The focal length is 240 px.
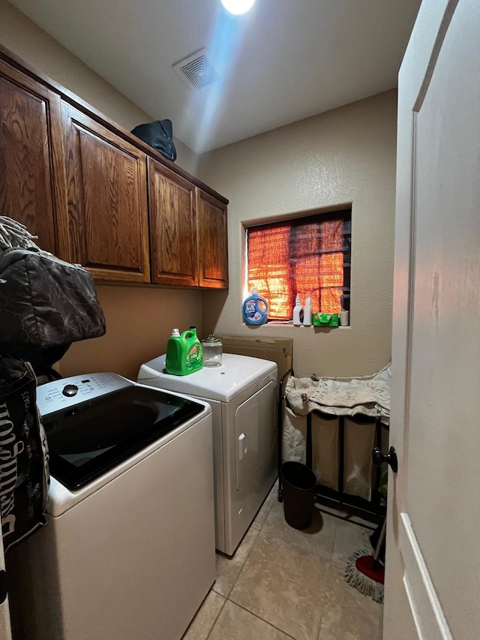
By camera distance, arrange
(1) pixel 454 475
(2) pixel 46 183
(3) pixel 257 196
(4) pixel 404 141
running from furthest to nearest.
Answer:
(3) pixel 257 196 > (2) pixel 46 183 > (4) pixel 404 141 > (1) pixel 454 475

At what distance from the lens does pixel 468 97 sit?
37 cm

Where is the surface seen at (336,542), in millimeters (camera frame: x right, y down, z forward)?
(582, 1346, 1472)

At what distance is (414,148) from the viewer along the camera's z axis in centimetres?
62

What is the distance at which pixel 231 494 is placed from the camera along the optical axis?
4.44 ft

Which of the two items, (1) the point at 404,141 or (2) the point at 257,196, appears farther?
(2) the point at 257,196

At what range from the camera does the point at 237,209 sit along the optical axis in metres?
2.20

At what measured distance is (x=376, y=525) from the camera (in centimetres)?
159

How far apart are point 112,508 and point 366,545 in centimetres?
154

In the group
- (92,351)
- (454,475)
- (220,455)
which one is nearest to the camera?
(454,475)

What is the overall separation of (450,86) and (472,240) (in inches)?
12.1

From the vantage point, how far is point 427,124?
54 centimetres

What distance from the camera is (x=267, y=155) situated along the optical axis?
2059mm

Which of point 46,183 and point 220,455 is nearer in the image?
point 46,183

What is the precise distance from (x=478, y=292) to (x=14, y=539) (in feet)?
3.40

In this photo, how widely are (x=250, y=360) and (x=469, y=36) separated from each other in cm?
170

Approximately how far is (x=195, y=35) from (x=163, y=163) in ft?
2.08

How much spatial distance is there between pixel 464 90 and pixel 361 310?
161 centimetres

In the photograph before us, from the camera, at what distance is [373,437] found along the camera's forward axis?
5.04ft

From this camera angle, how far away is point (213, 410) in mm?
1308

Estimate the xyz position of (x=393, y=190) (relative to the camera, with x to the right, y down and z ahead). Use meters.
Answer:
(1.07, -0.90, 1.71)

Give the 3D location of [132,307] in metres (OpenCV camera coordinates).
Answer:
(-0.80, -0.09, 1.81)

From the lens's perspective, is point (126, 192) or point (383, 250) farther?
point (383, 250)
